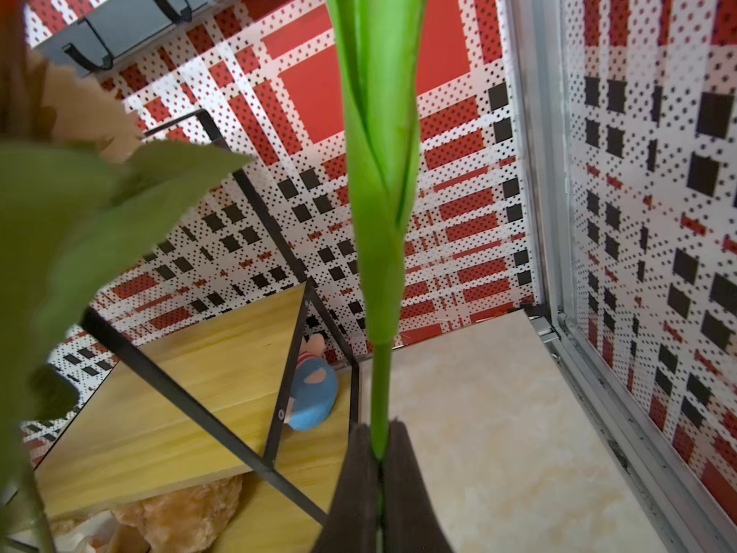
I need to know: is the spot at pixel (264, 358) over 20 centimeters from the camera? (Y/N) Y
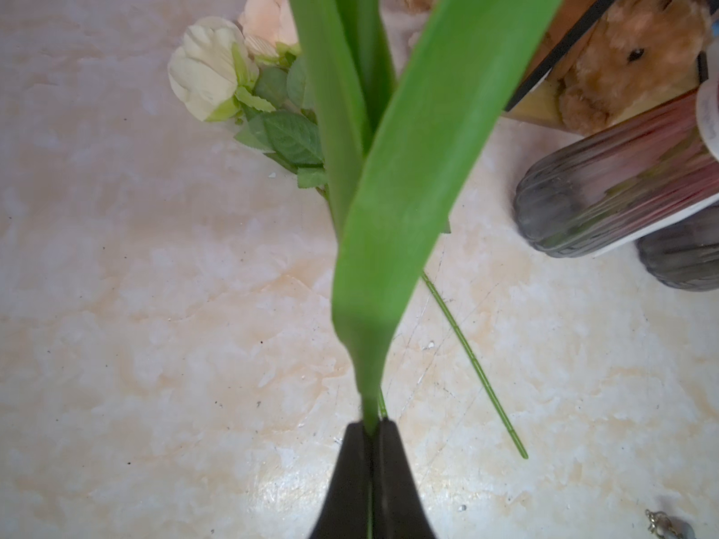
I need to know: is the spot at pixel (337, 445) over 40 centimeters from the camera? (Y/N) N
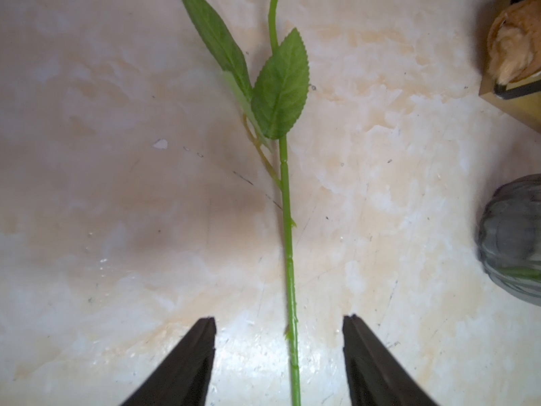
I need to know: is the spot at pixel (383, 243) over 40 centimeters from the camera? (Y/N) N
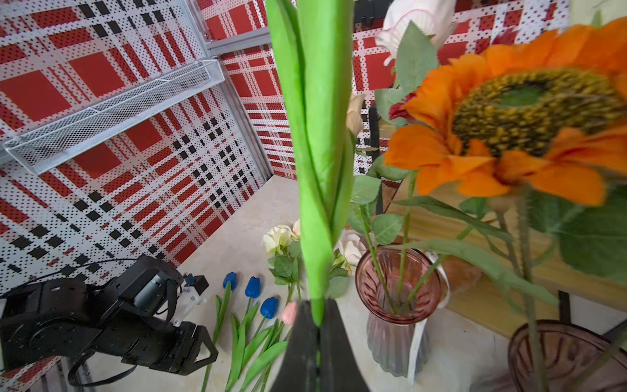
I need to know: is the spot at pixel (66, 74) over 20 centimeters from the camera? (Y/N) Y
